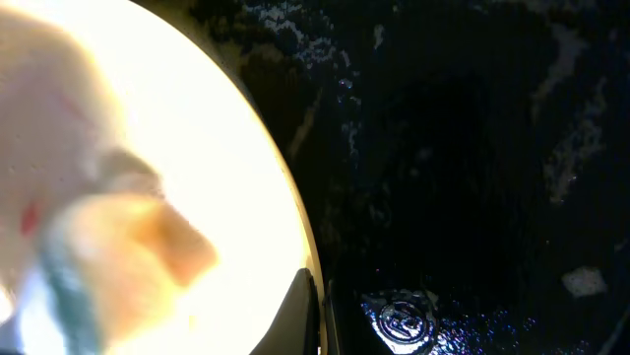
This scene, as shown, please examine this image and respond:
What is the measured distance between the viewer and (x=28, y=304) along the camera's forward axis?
0.126m

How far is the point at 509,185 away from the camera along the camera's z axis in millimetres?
79

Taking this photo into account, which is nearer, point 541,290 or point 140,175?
point 541,290

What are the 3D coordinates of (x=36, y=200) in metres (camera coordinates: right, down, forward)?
(-0.108, 0.010, 0.124)

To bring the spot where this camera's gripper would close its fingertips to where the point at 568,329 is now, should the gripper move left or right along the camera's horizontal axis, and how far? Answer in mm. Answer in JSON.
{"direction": "right", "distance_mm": 66}

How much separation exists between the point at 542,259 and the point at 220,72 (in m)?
0.100

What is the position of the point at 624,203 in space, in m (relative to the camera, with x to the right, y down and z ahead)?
(0.072, 0.006, 0.073)

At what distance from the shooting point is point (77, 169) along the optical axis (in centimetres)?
11.9

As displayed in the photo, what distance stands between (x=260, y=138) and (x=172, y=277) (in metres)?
0.060

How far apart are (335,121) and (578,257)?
0.228 ft

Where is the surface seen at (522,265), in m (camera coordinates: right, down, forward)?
(0.054, 0.023, 0.081)

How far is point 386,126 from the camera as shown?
0.086 meters

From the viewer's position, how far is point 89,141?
115 mm

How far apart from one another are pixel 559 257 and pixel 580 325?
1.8cm

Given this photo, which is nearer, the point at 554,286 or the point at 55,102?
the point at 554,286

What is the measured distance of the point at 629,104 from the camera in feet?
0.229

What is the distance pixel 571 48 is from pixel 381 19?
43 millimetres

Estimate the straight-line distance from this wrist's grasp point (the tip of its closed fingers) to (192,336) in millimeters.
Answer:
50

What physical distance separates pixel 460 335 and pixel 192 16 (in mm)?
119

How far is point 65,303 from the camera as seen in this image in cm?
11.9

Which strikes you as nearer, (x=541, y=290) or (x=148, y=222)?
(x=541, y=290)

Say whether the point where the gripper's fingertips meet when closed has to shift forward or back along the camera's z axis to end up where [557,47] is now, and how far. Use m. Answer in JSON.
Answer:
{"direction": "back", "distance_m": 0.023}

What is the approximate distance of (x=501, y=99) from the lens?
0.077 m

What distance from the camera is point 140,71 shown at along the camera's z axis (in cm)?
10.0

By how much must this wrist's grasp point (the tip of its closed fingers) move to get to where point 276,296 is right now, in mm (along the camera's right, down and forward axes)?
(-11, 3, 6)
